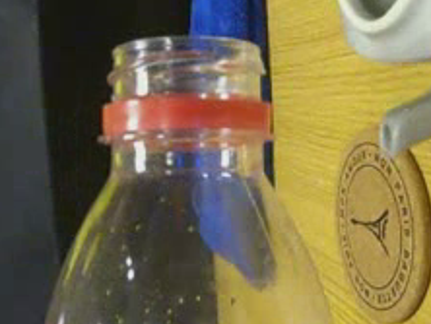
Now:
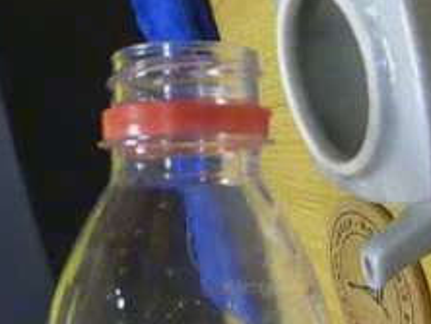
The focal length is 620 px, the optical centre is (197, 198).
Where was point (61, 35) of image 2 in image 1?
out of view
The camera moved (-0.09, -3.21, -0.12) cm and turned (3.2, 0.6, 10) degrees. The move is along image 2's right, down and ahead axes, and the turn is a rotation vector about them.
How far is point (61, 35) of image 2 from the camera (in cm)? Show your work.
In image 1: out of view, so can't triangulate
Depth by eye ≈ 56.4 cm
